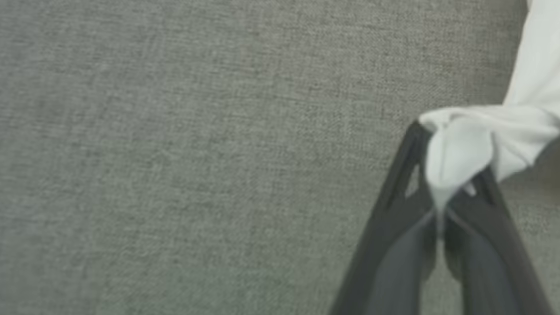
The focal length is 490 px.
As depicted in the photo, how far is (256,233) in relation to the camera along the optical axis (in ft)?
0.461

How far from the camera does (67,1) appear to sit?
17.5cm

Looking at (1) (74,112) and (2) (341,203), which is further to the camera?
(1) (74,112)

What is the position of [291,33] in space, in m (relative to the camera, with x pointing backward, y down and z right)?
(-0.157, -0.039, 0.003)

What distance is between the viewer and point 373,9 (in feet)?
0.509

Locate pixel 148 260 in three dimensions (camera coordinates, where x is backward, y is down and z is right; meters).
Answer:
(-0.144, 0.026, -0.033)

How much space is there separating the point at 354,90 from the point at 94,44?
0.081 metres

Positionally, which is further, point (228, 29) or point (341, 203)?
point (228, 29)

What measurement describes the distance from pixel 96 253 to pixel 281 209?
0.048m

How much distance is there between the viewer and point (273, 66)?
0.155 meters

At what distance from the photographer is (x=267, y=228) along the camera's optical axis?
0.140 m

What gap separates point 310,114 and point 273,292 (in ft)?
0.163

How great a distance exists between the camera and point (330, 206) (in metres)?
0.139

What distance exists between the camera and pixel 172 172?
0.491ft

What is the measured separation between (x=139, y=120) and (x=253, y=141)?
3.4 cm

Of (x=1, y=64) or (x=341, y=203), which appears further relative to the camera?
(x=1, y=64)

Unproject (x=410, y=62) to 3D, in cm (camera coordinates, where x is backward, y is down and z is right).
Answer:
(-14.7, -2.9, 4.0)

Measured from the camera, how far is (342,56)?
0.152 metres

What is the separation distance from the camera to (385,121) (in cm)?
14.2

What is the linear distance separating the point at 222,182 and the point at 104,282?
0.037 m

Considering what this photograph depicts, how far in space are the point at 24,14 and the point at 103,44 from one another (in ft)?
0.097
